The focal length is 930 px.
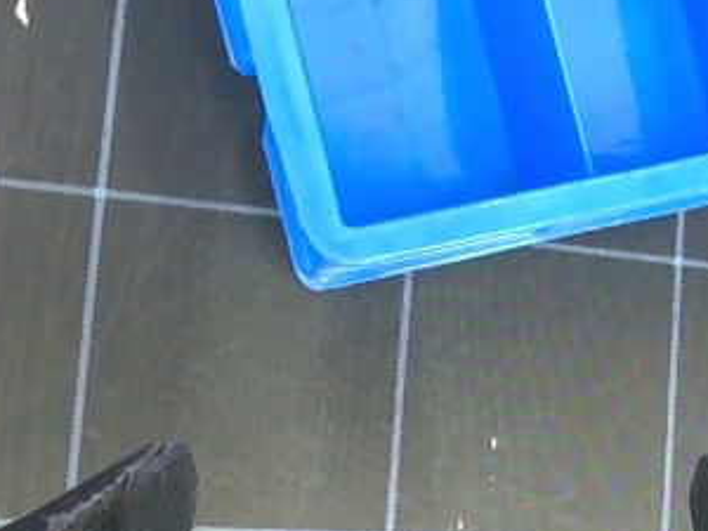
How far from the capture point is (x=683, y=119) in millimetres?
349

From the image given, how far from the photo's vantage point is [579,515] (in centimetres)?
32.3

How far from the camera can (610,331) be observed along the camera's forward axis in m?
0.336

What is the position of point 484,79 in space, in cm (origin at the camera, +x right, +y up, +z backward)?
(4.8, 6.7, -34.0)

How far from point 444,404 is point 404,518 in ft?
0.137

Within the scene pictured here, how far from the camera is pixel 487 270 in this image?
333mm

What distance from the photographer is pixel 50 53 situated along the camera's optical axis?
0.324 m

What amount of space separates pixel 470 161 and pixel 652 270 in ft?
0.265

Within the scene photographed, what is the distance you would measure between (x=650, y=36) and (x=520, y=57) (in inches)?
2.86

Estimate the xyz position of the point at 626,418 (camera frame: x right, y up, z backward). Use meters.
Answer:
(0.101, -0.057, -0.332)

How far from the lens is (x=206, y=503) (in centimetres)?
30.7

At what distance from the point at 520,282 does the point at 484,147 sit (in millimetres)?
50

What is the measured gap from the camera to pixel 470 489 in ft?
1.049

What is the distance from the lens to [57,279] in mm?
312

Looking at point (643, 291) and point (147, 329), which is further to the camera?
point (643, 291)

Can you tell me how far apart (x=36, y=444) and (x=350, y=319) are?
109 mm

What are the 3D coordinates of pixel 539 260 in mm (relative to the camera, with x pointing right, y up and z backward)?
(68, 2, -336)

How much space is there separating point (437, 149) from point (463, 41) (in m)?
0.042

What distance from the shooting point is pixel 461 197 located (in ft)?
1.087

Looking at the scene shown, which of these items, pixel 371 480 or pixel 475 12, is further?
pixel 475 12
